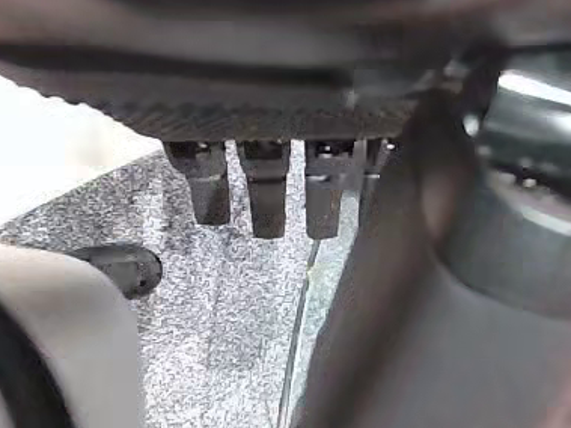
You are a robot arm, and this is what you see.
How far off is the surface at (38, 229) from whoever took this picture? approx. 23.1 inches
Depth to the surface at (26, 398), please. approx. 5.3 inches
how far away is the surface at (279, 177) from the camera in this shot approx. 5.9 inches
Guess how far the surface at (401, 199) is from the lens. approx. 2.6 inches
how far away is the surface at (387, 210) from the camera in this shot approx. 2.7 inches
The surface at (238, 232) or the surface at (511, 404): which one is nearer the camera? the surface at (511, 404)
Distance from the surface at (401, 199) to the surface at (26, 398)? approx. 5.2 inches
